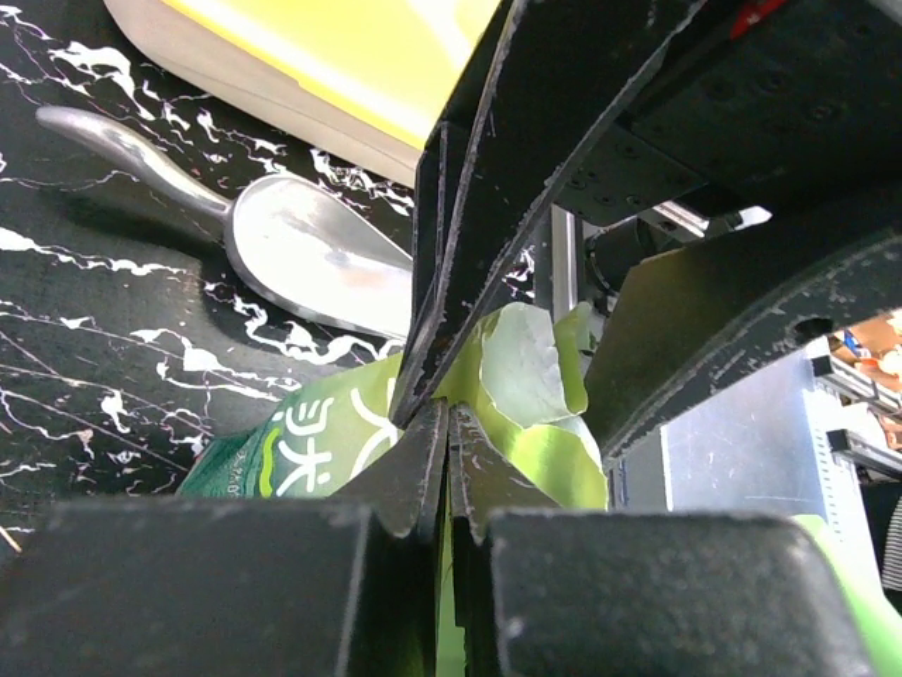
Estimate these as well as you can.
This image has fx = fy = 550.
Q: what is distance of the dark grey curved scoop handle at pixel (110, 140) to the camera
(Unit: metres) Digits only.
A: 0.268
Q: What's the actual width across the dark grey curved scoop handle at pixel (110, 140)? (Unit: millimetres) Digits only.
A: 19
